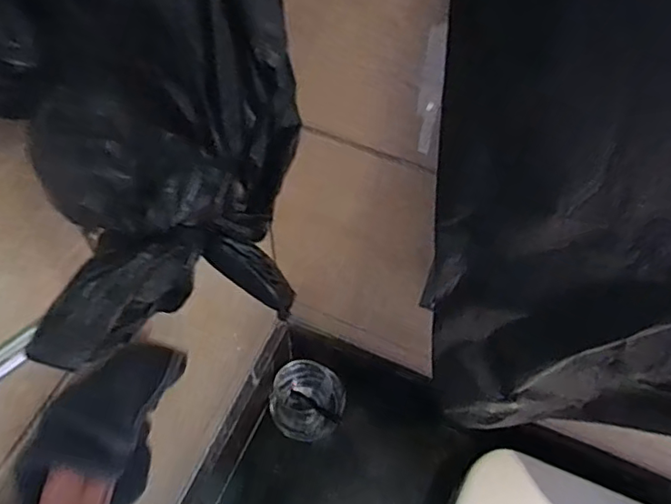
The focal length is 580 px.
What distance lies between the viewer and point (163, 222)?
9.48 inches

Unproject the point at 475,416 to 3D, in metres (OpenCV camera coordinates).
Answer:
(0.136, 0.161, 0.553)

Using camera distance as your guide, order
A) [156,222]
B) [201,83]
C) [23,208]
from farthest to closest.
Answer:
[23,208] > [201,83] > [156,222]

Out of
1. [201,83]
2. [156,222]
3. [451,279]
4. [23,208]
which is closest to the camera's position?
[156,222]

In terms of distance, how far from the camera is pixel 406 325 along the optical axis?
69.9cm

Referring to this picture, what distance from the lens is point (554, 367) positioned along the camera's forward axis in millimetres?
462

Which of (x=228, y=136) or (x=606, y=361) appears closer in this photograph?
(x=228, y=136)

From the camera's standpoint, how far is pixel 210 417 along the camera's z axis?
0.66 meters

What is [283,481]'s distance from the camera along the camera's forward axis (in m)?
0.75

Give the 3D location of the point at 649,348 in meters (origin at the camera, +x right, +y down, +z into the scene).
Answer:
(0.240, 0.076, 0.441)

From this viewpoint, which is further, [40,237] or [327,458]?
[327,458]

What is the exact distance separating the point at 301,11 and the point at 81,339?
285 mm

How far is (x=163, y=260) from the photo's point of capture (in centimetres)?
25.3

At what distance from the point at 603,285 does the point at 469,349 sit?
0.453 feet

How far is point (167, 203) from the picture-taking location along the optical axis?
242mm

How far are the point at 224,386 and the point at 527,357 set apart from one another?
0.36 m

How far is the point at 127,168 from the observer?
235mm

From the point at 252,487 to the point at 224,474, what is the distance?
0.138ft

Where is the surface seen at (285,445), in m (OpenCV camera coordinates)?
(-0.069, 0.266, 0.769)

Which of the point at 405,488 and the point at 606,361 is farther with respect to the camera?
the point at 405,488

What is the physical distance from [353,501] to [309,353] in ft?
0.69

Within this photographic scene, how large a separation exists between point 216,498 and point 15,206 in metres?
0.56

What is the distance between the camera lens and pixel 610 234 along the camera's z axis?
376mm
